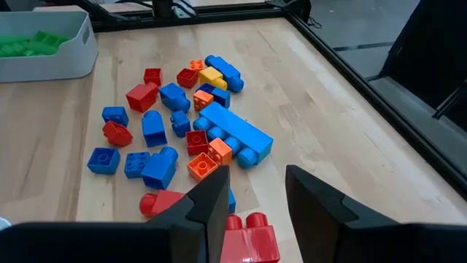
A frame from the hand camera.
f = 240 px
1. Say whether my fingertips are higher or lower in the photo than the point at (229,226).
higher
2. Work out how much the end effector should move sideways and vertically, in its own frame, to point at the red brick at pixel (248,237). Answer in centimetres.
0.5 cm right and 15.1 cm down
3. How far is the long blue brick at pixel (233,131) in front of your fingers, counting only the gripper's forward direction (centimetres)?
roughly 25.5 cm
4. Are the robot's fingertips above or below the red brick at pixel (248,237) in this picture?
above
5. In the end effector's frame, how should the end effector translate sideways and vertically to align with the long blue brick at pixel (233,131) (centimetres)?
1.2 cm left and 7.4 cm down
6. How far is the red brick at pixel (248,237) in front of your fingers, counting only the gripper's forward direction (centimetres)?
roughly 11.4 cm
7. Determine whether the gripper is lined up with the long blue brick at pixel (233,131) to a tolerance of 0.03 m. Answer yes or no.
no
